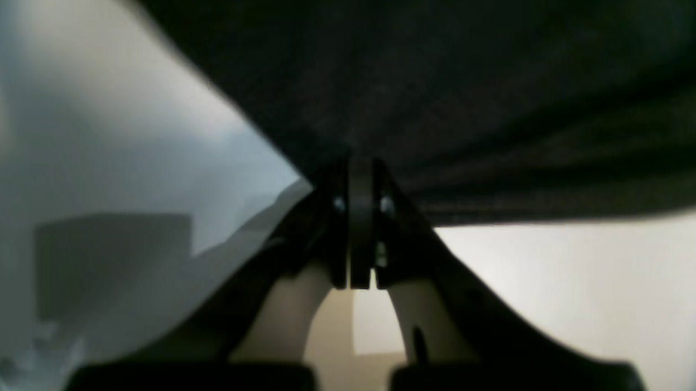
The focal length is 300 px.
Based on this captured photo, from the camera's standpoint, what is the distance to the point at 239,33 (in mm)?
108

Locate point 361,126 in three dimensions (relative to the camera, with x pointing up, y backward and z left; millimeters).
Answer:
(27, -118, -5)

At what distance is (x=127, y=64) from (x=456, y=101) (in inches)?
4.83

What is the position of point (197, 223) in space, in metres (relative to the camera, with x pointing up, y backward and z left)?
(-0.010, -0.113, 0.055)

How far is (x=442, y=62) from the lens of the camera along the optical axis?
120 mm

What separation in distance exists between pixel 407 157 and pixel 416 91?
1.04 inches

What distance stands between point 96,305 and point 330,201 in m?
0.094

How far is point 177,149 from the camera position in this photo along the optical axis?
111 millimetres

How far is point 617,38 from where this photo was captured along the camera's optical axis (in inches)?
4.94

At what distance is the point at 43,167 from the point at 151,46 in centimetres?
5.5

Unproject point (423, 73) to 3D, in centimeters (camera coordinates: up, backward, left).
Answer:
(4.8, -12.0, -3.0)

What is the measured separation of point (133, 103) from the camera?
0.355 ft

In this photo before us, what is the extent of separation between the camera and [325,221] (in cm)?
8.8

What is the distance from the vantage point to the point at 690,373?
0.459ft

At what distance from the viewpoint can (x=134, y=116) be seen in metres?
0.109

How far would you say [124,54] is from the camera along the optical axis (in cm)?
10.7

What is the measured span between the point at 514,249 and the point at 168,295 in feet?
0.453

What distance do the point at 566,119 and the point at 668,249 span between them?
84 mm
